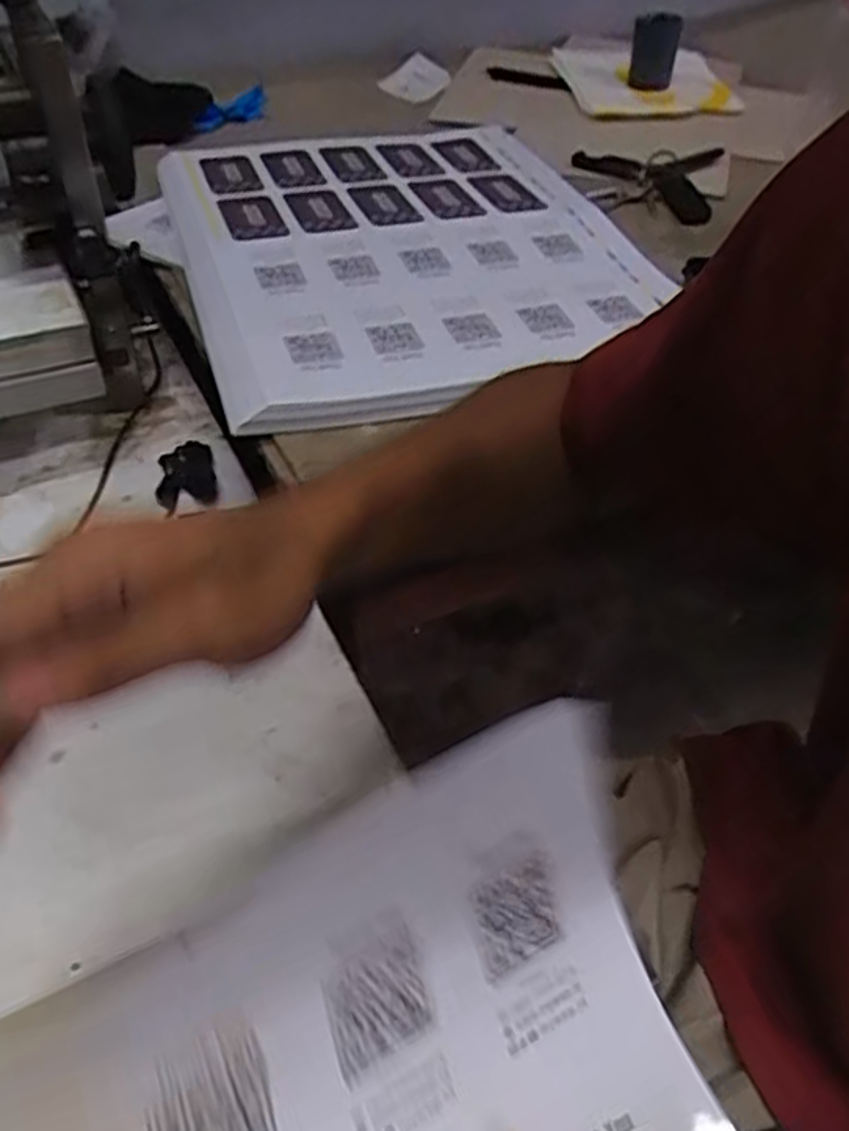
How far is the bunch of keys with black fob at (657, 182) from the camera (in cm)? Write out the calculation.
Edges: (571, 158), (724, 155)
True size ≈ 14.3 cm
Apparent size = √((724 − 571)² + (158 − 155)²) = 153 px
Focal length ≈ 890 px
Distance = focal length × true size / apparent size = 890 × 14.3 / 153 = 83.2 cm
